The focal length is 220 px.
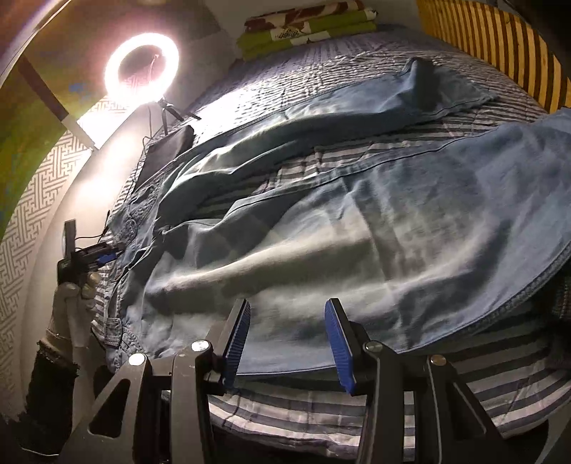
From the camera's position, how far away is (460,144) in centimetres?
20.1

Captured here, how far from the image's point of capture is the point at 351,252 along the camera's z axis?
20.0cm

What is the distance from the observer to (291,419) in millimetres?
150

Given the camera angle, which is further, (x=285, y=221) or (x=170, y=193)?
(x=170, y=193)

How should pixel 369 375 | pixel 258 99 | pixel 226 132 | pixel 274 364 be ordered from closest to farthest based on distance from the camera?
1. pixel 369 375
2. pixel 274 364
3. pixel 226 132
4. pixel 258 99

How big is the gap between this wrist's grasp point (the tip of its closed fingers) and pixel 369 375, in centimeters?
7.1

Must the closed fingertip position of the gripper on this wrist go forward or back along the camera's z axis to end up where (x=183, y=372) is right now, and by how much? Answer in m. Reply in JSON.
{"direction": "back", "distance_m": 0.069}

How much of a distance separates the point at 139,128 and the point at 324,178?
1.055 m

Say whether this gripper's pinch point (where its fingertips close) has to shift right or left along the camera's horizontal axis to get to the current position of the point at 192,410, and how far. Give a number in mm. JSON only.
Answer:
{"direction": "left", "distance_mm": 27}

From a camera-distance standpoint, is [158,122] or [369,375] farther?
[158,122]

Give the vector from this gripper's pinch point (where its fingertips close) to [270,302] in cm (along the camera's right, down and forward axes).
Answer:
(-1.6, 1.9, 8.0)

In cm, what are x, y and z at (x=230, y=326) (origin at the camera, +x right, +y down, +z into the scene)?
(-2.5, 3.7, 9.3)

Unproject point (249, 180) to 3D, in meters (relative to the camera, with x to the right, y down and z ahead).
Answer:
(-0.055, -0.100, 0.329)

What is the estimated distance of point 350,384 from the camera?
0.065m

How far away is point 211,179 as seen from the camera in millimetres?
326

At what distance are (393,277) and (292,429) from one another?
162mm

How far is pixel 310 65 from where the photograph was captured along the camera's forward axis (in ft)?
1.870

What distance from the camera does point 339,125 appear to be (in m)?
0.286

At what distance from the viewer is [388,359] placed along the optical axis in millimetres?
66

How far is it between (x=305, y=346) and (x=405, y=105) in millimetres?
355

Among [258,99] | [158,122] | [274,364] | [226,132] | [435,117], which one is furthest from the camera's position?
[158,122]

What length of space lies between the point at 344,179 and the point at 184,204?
0.823 ft

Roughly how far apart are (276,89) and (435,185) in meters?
0.550

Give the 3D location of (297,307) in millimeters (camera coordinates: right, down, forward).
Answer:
(11, 57, 195)

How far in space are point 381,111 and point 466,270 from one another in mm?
246

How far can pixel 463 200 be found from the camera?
0.177m

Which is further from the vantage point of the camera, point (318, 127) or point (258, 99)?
point (258, 99)
